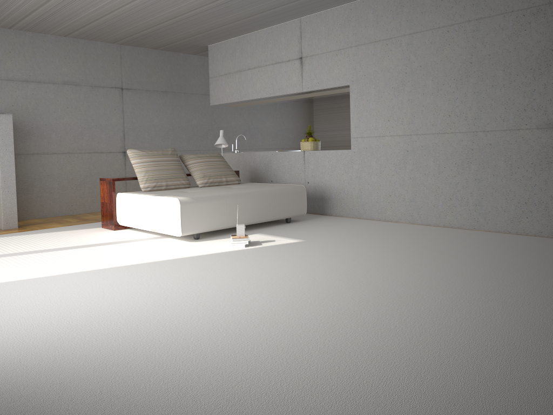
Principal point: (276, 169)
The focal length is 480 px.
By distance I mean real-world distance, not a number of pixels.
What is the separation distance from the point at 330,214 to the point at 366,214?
0.68 meters

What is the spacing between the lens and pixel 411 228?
599cm

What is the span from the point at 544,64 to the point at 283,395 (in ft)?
15.5

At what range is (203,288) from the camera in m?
3.63

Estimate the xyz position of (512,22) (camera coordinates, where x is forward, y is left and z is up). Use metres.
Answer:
(5.35, -2.65, 1.64)

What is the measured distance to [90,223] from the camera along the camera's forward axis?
7.33 meters

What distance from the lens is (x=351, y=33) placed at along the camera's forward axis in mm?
6943

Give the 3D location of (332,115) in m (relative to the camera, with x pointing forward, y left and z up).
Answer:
(12.50, -1.46, 1.41)

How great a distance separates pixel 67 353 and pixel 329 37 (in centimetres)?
590

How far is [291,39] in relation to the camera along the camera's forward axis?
25.6 feet

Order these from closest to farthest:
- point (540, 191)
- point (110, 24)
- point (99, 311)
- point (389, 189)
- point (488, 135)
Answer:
1. point (99, 311)
2. point (540, 191)
3. point (488, 135)
4. point (389, 189)
5. point (110, 24)

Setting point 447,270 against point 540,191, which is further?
point 540,191

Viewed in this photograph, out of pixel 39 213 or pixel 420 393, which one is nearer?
pixel 420 393

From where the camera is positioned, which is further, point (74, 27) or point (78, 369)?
point (74, 27)

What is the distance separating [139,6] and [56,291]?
14.9ft

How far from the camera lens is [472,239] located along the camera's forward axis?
17.0ft

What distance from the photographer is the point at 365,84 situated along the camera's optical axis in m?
6.80

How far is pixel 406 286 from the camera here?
3.53m

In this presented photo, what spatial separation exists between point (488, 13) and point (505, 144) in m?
1.53

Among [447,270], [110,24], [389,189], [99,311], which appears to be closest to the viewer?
[99,311]

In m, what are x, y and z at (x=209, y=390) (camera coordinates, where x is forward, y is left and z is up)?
(2.06, 0.29, -0.96)

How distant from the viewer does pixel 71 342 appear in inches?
104

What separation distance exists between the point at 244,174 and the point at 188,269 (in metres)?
4.69
